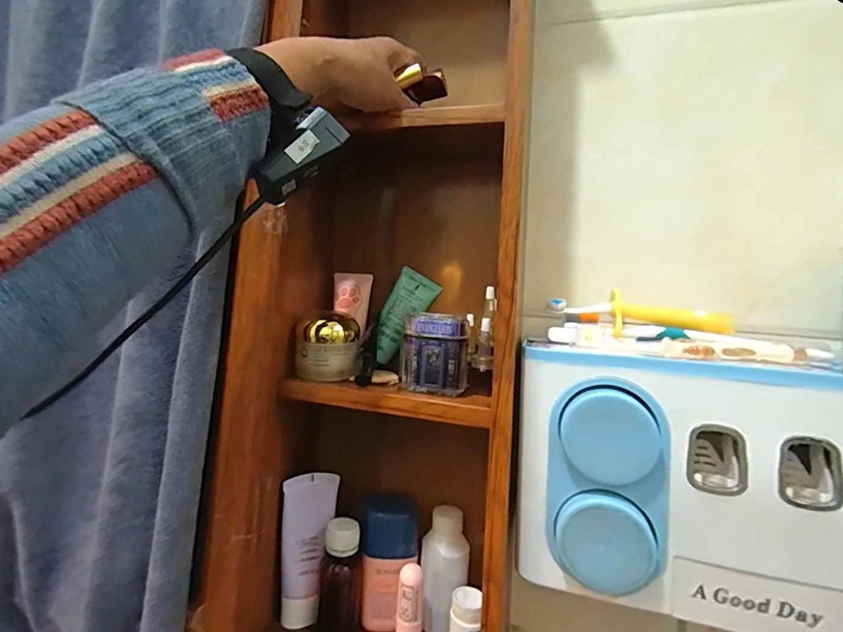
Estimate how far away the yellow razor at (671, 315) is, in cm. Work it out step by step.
Opposite edges: (612, 320), (731, 317)
Actual span across the line of sight ≈ 9.8 cm
Span in the image = sqrt((731 - 612)^2 + (320 - 317)^2) = 119 px
Focal length ≈ 460 px
Distance = focal length * actual span / span in the image = 460 * 9.8 / 119 = 37.9 cm
